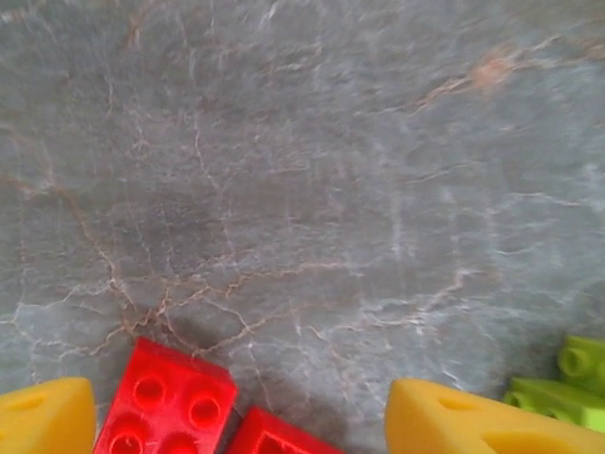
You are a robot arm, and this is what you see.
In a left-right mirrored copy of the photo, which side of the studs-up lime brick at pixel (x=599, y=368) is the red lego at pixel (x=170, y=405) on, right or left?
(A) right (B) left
(A) right
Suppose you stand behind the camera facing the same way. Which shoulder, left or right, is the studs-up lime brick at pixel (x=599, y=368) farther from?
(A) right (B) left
(B) left
